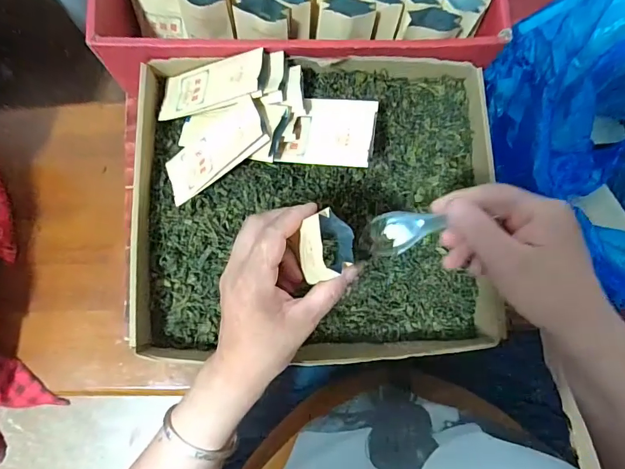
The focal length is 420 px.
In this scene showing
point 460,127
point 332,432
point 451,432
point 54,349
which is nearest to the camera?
point 451,432

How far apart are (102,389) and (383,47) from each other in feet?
1.752

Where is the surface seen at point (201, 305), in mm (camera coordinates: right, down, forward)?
(-100, 64, 375)

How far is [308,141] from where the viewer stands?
14.89 inches

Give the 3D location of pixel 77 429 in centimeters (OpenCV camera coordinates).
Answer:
(-54.8, 45.4, 97.0)

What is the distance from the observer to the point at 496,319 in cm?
37.3

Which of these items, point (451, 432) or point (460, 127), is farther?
point (460, 127)

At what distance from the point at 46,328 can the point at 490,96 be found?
616 millimetres

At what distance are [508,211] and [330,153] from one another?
15.6 cm

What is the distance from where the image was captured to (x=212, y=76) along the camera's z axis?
39.1cm

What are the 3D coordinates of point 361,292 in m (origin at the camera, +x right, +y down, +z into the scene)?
(0.051, 0.062, 0.439)

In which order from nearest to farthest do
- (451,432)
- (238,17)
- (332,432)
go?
(451,432) → (332,432) → (238,17)

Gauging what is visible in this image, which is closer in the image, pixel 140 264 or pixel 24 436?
pixel 140 264

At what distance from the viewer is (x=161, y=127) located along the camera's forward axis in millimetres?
411

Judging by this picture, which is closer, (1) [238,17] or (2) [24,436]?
(1) [238,17]

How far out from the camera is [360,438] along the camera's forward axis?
310mm

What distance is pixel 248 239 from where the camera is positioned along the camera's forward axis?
0.313 metres

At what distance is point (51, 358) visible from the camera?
554mm

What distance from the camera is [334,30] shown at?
1.286 feet

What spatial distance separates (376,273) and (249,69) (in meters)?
0.236

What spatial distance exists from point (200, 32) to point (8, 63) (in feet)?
2.857

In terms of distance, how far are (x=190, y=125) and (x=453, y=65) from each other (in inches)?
10.57

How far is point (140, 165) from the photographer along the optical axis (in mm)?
374
